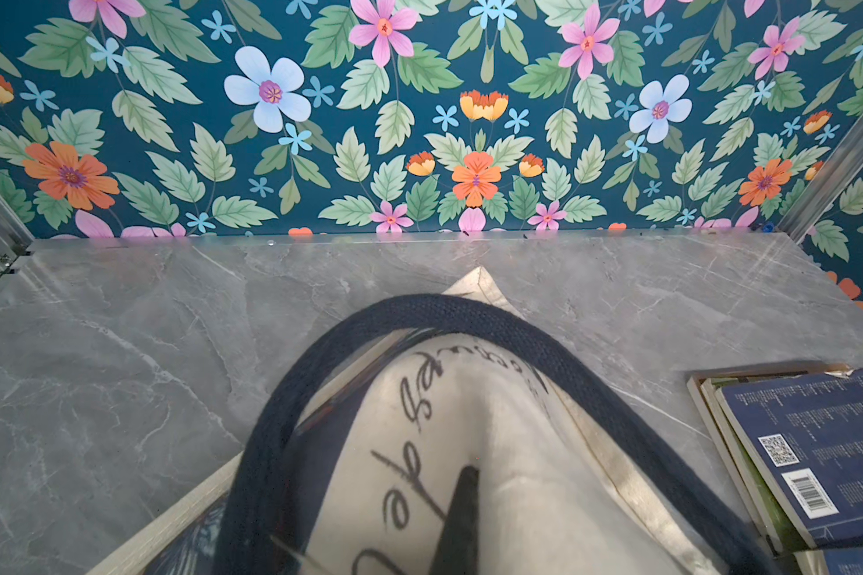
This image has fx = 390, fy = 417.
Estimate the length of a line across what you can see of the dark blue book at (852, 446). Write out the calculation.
Real size ≈ 15.9 cm
Edges: (846, 377), (860, 536)
Size in the image = √((860 - 846)² + (536 - 377)²) = 160 px
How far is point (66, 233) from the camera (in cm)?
51.7
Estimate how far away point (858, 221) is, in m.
0.633
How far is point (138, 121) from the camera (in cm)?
44.7
